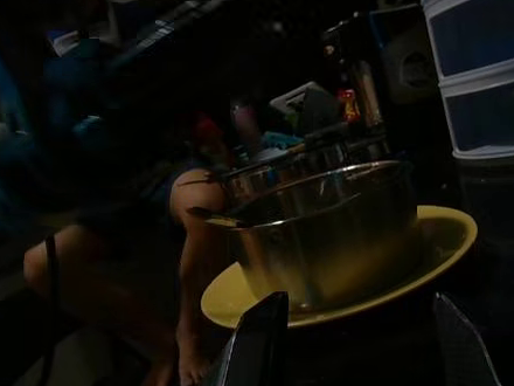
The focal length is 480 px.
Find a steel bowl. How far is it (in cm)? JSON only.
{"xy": [324, 232], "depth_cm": 28.7}
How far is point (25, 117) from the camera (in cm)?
20.3
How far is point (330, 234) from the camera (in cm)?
28.8
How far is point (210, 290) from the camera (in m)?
0.38
